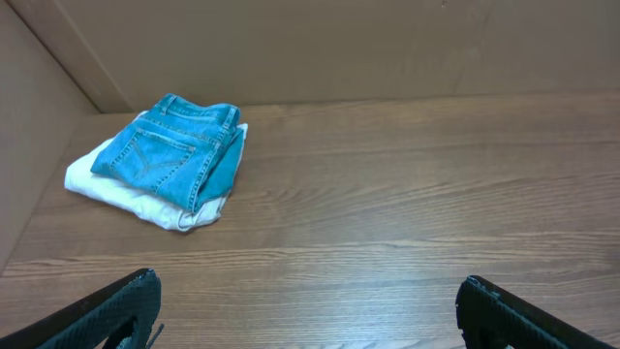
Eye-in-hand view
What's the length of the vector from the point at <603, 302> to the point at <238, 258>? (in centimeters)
60.7 centimeters.

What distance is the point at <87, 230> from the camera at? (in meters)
0.598 meters.

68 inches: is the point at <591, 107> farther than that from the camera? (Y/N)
N.

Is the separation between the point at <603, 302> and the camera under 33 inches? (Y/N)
Y.

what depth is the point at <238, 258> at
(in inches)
22.1 inches.

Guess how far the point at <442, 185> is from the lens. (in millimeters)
639 millimeters.

